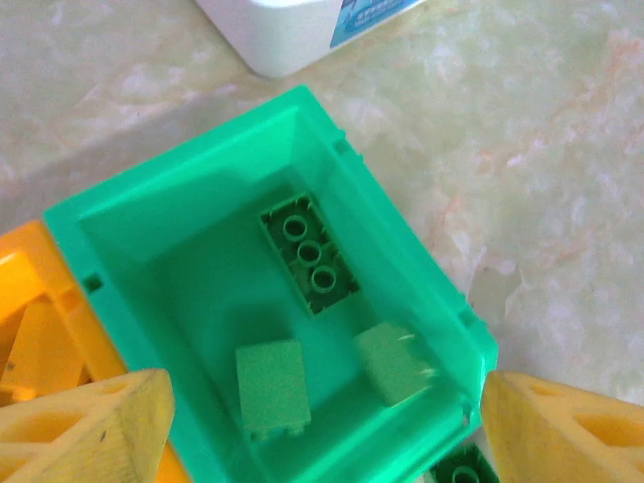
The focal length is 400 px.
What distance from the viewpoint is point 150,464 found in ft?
0.275

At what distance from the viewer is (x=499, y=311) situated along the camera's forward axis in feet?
0.804

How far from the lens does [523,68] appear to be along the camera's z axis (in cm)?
29.4

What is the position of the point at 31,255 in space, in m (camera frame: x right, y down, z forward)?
(-0.108, 0.005, 0.146)

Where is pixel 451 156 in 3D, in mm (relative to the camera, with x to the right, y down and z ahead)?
(88, -58, 268)

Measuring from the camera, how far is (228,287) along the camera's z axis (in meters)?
0.225

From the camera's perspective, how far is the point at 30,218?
223 millimetres

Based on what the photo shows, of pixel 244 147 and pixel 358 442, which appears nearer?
pixel 244 147

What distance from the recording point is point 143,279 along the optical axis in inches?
8.03

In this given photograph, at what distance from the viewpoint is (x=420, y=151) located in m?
0.266

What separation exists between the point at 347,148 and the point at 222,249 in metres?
0.101

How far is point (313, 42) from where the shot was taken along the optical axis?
0.786ft

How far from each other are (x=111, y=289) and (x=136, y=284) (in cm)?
3.8

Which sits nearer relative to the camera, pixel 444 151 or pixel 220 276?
pixel 220 276

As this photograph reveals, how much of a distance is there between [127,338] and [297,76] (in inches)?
7.88

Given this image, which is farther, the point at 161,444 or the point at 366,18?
the point at 366,18
